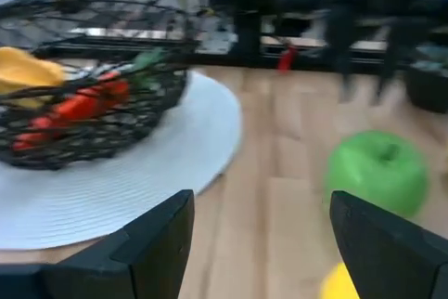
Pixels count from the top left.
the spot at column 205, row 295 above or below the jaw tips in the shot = below
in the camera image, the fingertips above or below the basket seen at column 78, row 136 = below
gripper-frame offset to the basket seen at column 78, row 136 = left 6.6 inches, then down 1.3 inches, then forward 7.3 inches
